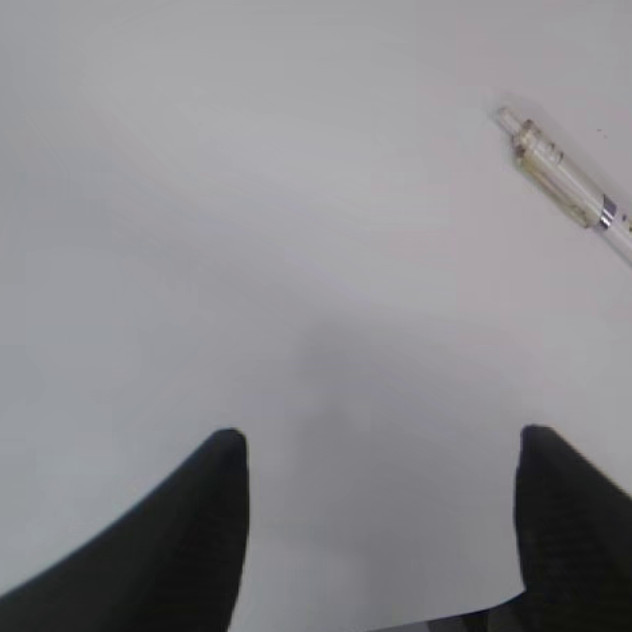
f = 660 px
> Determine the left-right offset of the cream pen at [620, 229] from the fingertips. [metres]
Right 0.098 metres
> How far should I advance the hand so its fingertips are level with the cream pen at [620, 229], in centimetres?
About 16.3 centimetres
